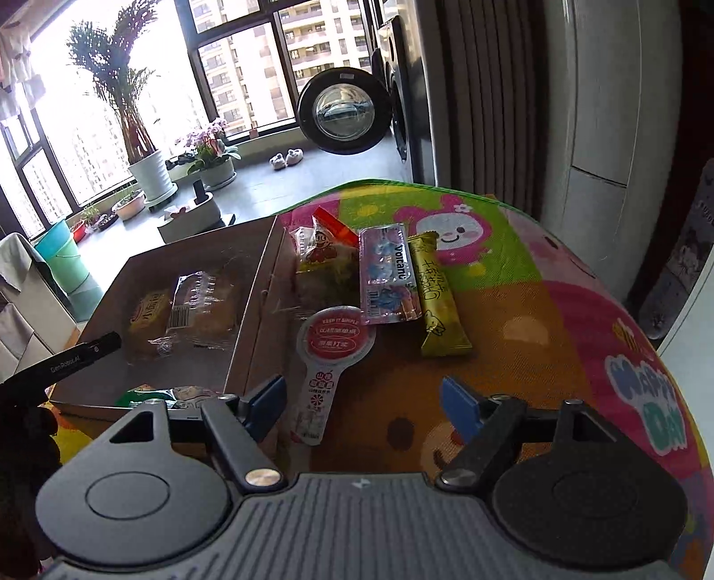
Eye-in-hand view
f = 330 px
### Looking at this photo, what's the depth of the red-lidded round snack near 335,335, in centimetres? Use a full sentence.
Looking through the camera, the red-lidded round snack near 335,335 is about 24.8 centimetres away.

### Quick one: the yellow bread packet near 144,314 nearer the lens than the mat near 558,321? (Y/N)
N

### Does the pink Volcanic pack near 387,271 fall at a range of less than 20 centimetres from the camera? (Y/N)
N

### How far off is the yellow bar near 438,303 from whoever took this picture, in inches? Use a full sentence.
Looking through the camera, the yellow bar near 438,303 is about 9.6 inches away.

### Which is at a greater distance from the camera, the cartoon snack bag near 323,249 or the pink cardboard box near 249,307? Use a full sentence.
Of the pair the cartoon snack bag near 323,249 and the pink cardboard box near 249,307, the one farther out is the cartoon snack bag.

